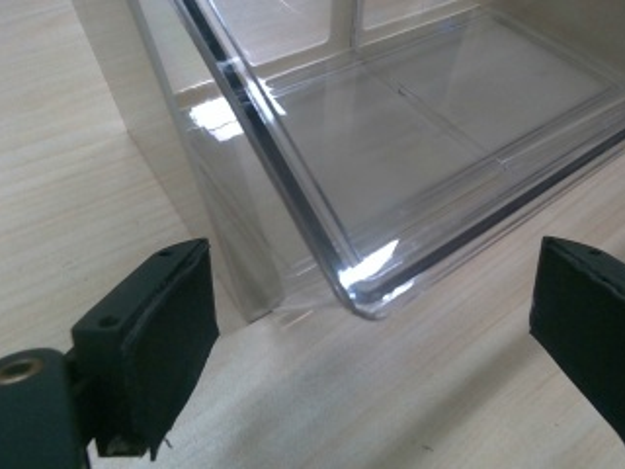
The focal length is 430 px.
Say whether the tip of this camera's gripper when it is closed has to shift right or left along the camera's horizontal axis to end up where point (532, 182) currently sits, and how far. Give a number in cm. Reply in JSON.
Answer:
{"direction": "right", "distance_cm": 3.4}

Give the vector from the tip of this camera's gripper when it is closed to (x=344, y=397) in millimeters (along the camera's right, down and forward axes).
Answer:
(-4, 47, 29)

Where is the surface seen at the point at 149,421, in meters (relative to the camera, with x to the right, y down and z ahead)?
(-0.026, 0.030, 0.070)

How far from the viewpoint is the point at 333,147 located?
0.210 metres

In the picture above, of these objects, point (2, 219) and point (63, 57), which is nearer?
point (2, 219)

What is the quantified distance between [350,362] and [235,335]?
4.3cm

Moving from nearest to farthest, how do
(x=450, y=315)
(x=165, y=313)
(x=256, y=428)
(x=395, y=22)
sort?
(x=165, y=313), (x=256, y=428), (x=450, y=315), (x=395, y=22)

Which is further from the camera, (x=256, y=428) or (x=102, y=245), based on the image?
(x=102, y=245)

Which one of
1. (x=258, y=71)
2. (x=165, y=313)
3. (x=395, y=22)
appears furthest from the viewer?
(x=395, y=22)

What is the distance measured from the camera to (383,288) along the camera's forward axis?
0.074 metres

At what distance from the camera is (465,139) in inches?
8.50

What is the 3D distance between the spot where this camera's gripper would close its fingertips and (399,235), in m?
0.071

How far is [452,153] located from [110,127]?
0.173m

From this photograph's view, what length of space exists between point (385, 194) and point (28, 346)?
0.495ft

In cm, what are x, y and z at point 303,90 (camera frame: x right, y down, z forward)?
(-0.5, -8.0, 23.7)

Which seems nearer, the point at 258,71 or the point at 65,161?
the point at 65,161

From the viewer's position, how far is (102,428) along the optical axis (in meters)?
0.068

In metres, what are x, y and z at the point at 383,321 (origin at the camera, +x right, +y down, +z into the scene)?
(0.027, 0.033, 0.158)

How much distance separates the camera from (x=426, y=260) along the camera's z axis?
0.260 ft

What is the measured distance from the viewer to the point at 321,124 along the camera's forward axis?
220mm

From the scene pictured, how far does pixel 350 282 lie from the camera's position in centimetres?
7.2

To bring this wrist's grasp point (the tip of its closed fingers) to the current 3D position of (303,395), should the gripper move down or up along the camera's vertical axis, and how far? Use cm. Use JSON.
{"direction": "down", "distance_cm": 4.7}

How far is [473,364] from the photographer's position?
0.148 m

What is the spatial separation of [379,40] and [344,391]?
0.221 m

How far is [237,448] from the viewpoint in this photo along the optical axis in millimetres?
133

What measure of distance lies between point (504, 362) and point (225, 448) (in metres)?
0.100

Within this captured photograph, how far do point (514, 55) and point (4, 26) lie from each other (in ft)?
1.051
